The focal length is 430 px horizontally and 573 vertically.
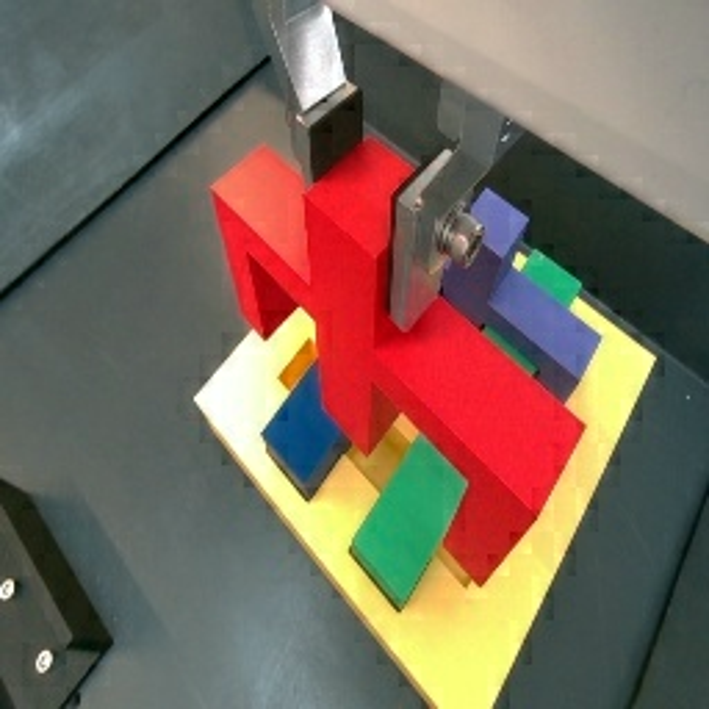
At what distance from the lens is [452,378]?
0.150 m

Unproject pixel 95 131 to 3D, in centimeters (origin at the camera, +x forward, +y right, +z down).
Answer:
(42.8, -25.1, -16.7)

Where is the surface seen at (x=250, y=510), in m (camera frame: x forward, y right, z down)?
(0.324, -0.072, 0.088)

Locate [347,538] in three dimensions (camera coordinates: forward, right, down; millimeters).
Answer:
(262, 1, 84)

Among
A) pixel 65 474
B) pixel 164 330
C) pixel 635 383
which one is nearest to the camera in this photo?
pixel 635 383

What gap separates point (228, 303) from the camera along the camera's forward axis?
39.2 cm

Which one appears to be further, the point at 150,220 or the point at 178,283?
the point at 150,220

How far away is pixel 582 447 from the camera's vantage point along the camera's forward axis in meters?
0.277

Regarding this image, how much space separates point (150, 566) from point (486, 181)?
376 millimetres

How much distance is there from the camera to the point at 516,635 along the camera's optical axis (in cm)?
23.9

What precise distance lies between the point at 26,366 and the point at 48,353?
0.019 metres

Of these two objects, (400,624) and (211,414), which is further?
(211,414)

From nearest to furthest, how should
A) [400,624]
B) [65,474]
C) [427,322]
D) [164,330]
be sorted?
[427,322] → [400,624] → [65,474] → [164,330]

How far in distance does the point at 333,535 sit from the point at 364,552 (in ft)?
0.111

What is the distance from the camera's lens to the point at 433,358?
6.03 inches

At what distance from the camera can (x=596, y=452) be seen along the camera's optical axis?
276 mm

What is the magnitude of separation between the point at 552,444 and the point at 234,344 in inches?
11.44

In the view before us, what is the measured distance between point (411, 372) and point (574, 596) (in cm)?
23.1

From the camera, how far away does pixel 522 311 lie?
0.874 ft

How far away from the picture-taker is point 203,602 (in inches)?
11.86

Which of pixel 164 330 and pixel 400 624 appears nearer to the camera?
pixel 400 624

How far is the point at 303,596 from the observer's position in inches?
11.84

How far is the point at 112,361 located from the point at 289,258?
0.270m
